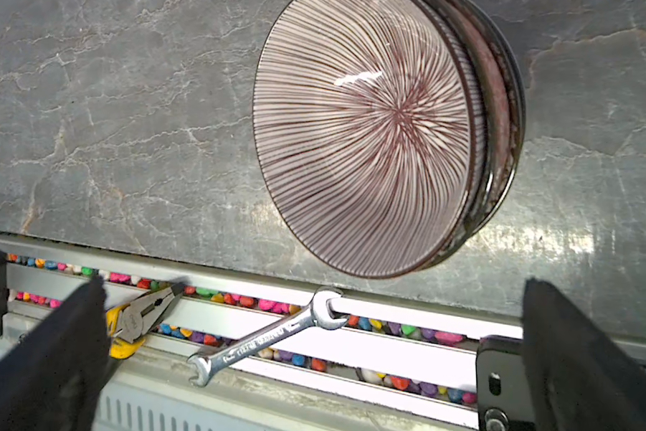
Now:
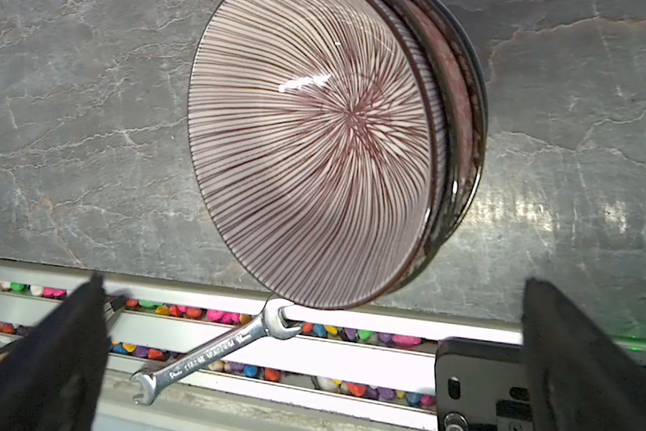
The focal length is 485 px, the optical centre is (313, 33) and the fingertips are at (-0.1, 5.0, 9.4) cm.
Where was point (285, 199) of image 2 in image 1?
[337, 187]
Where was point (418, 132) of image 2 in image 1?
[460, 126]
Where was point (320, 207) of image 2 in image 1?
[369, 194]
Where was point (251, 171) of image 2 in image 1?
[307, 160]
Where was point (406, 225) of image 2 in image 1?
[446, 209]
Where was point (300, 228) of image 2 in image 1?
[350, 212]
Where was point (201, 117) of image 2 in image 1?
[263, 110]
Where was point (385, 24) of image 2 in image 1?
[430, 23]
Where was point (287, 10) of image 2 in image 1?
[342, 15]
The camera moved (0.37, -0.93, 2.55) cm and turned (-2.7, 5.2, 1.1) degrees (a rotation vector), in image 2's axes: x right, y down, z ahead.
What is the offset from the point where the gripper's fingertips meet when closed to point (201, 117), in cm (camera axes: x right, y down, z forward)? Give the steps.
In image 1: (263, 110)
Lens distortion: small
Corrected for the turn = (263, 110) rotated by (2.7, -5.2, -1.1) degrees = (220, 89)
Shift in y = 89 - 117 = -28 px
Pixels from centre = 89 - 33 = 56 px
Depth = (focal length * move down - pixels from centre * move ahead) / shift = (485 * (-0.93) - 56 * 2.55) / (-28) = (-451.05 - 142.8) / (-28) = -593.85 / (-28) = 21.2 cm
Right of the camera ~ -4.9 cm
Down from the camera ~ 3.5 cm
From the fingertips = (right, down, depth) - fingertips = (-4.9, 3.5, 21.2) - (-0.1, 5.0, 9.4) = (-4.8, -1.5, 11.8) cm
If I closed now, would that point be between the fingertips? no
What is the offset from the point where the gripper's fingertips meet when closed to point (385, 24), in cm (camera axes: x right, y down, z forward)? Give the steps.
In image 1: (430, 23)
Lens distortion: small
Corrected for the turn = (430, 23) rotated by (2.7, -5.2, -1.1) degrees = (384, -1)
Shift in y = -1 - 24 = -25 px
Pixels from centre = -1 - 33 = -34 px
Depth = (focal length * move down - pixels from centre * move ahead) / shift = (485 * (-0.93) - (-34) * 2.55) / (-25) = (-451.05 - (-86.7)) / (-25) = -364.35 / (-25) = 14.6 cm
Right of the camera = (x - centre x) * depth / focal length = (385 - 313) * 14.6 / 485 = 2.2 cm
Down from the camera = (y - centre y) * depth / focal length = (24 - 33) * 14.6 / 485 = -0.3 cm
From the fingertips = (right, down, depth) - fingertips = (2.2, -0.3, 14.6) - (-0.1, 5.0, 9.4) = (2.3, -5.3, 5.2) cm
If I closed now, would that point be between the fingertips? no
